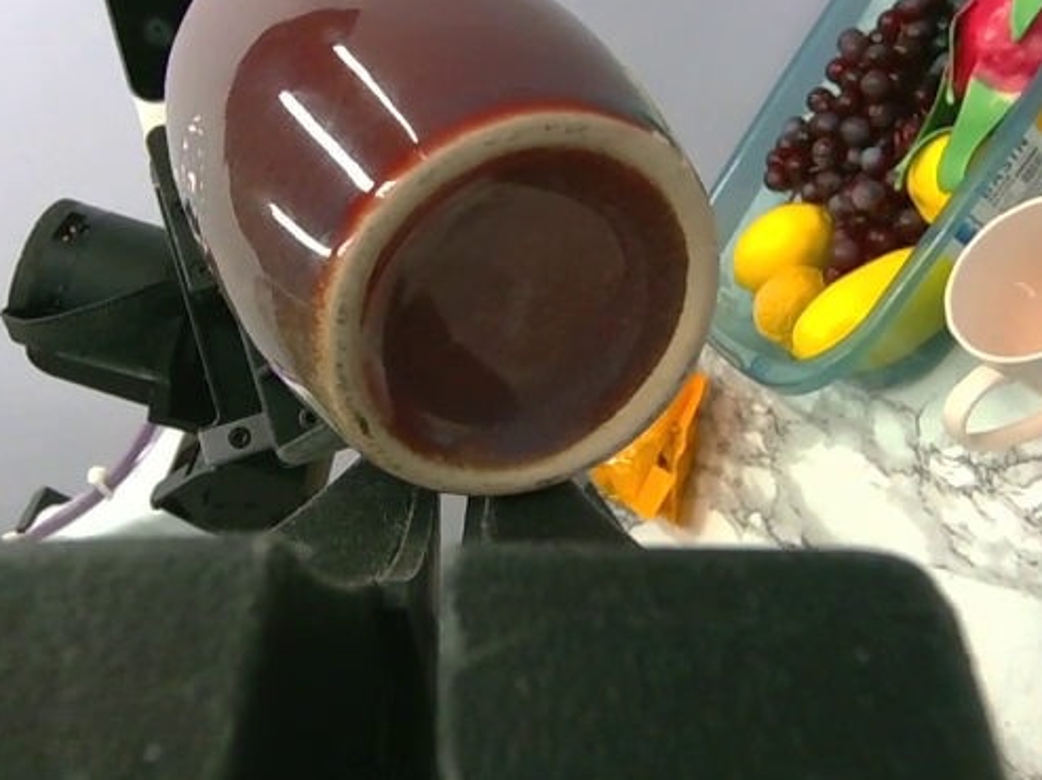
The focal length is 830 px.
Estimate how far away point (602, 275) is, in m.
0.088
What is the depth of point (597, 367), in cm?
9.1
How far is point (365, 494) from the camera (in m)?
0.091
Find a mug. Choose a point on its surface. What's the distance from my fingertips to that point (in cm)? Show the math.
Where the fingertips would meet: at (469, 396), depth ≈ 14.9 cm
Mug: at (452, 220), depth ≈ 7.8 cm
Ahead = object depth - fingertip depth = 7.8 - 14.9 = -7.1 cm
Right of the fingertips ≈ 0.1 cm
Down from the fingertips ≈ -2.6 cm
Straight-line distance = √(ahead² + right² + down²) = √((-7.1)² + 0.1² + (-2.6)²) = 7.6 cm
